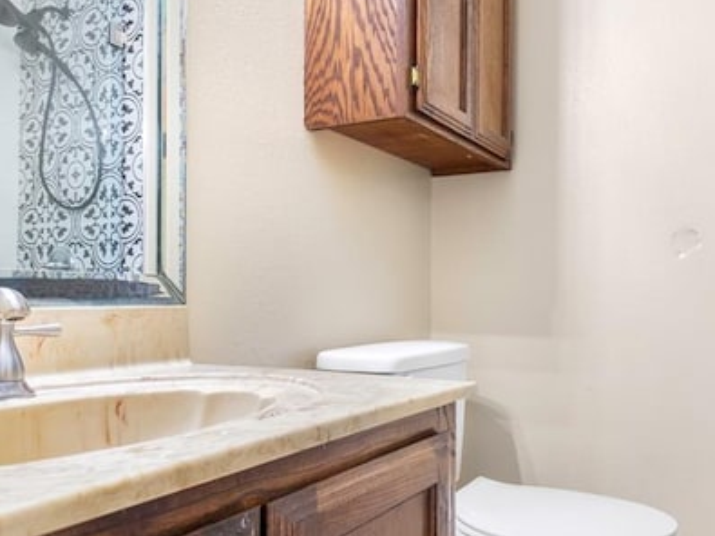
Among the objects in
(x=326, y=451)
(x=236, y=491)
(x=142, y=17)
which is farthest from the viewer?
(x=142, y=17)

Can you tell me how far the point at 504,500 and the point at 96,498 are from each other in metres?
1.10

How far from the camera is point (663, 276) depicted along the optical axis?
1.50m

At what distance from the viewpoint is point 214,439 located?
1.70 ft

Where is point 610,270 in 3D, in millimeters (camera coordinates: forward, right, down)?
(1580, 671, 7)

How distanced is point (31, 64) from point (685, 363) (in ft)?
4.82

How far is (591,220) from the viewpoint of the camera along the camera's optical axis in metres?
1.62

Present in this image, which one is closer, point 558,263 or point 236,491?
point 236,491

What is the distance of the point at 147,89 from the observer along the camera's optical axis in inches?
43.1

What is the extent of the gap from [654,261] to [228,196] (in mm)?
1050

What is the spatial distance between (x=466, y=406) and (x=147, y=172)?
1108mm

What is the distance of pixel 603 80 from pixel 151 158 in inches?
46.4

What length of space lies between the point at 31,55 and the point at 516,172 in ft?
3.97

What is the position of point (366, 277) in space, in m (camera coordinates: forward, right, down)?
(1.58, 0.03, 0.03)

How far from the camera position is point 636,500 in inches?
59.3

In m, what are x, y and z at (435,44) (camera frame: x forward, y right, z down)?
(1.35, 0.17, -0.48)

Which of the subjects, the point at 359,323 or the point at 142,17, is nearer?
the point at 142,17

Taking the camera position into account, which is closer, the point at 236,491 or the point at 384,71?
the point at 236,491

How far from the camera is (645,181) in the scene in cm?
155

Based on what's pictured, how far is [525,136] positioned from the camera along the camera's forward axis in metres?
1.75

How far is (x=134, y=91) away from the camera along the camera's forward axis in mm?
1086

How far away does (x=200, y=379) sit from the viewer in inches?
36.6

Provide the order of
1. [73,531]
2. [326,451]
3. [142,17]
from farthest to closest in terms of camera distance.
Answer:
[142,17]
[326,451]
[73,531]
